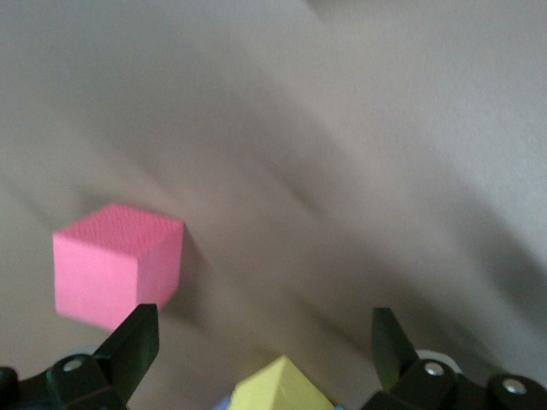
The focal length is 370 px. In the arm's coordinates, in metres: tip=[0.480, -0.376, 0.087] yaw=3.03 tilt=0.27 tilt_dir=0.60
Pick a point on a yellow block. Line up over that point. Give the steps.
Yellow block: pixel (278, 386)
Spot straight below the gripper: (301, 241)
Error right in the picture ≈ -0.013 m
Error up in the picture ≈ -0.104 m
Picture right, in the arm's axes = (cos(yaw), sin(yaw)) = (cos(3.03), sin(3.03)) = (-0.994, 0.111)
Picture up, in the arm's axes = (-sin(yaw), cos(yaw)) = (-0.111, -0.994)
Move = error right × picture right + error up × picture up = -0.013 × (-0.994, 0.111) + (-0.104) × (-0.111, -0.994) = (0.024, 0.102) m
Goal = tip + move = (0.480, -0.376) + (0.024, 0.102) = (0.504, -0.274) m
Length of the move = √(0.024² + 0.102²) = 0.105 m
Lined up to begin with (within 0.02 m)? 0.105 ≥ 0.02, so no
